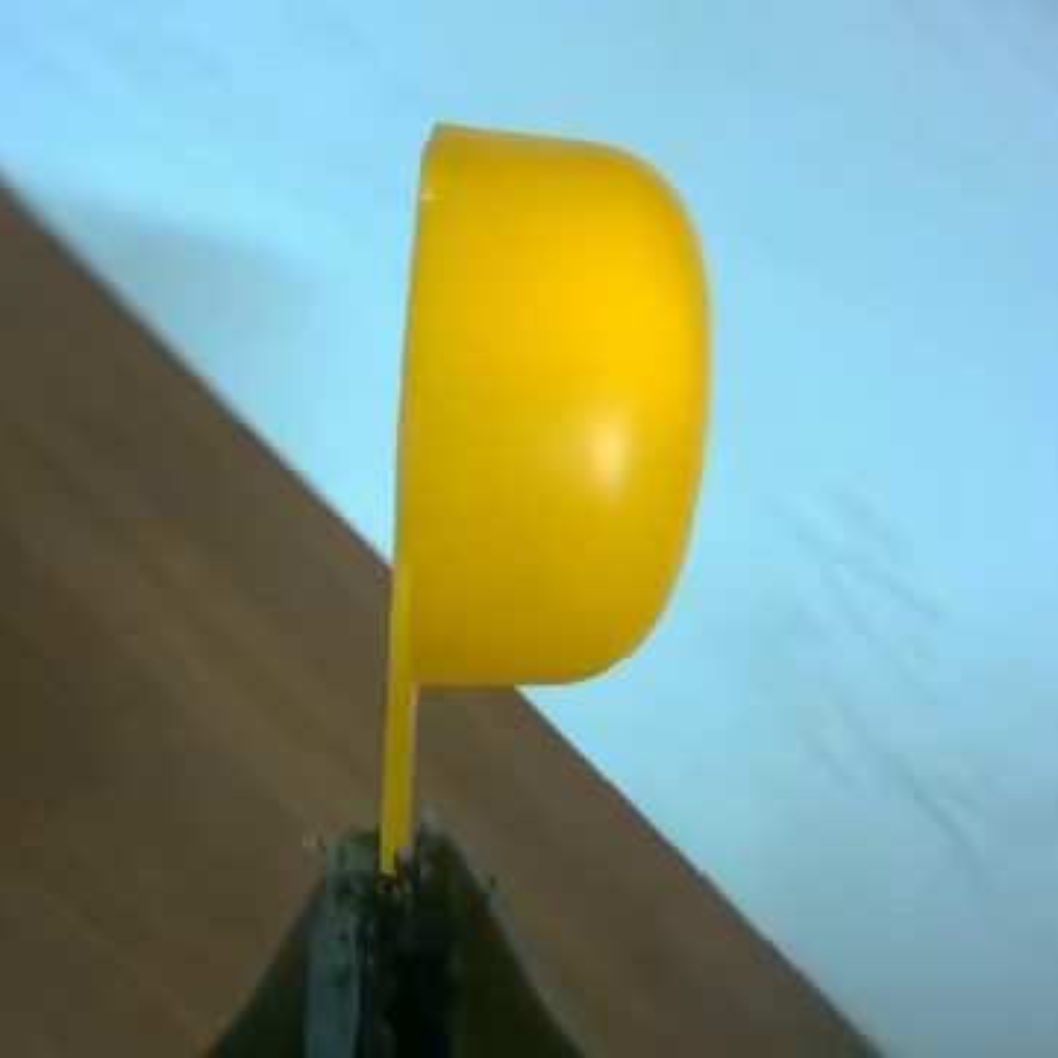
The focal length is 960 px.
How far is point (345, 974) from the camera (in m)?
0.06
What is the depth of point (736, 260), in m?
0.35
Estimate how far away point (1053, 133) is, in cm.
29.2
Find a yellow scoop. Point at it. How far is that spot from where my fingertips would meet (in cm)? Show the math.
Where the fingertips would meet: pixel (410, 877), depth: about 9.5 cm
Yellow scoop: pixel (553, 383), depth: about 9.5 cm
Ahead = object depth - fingertip depth = 9.5 - 9.5 = 0.0 cm
Right of the fingertips: about 1.4 cm
Down from the fingertips: about -4.9 cm
Distance = sqrt(ahead^2 + right^2 + down^2) = sqrt(0.0^2 + 1.4^2 + (-4.9)^2) = 5.1 cm
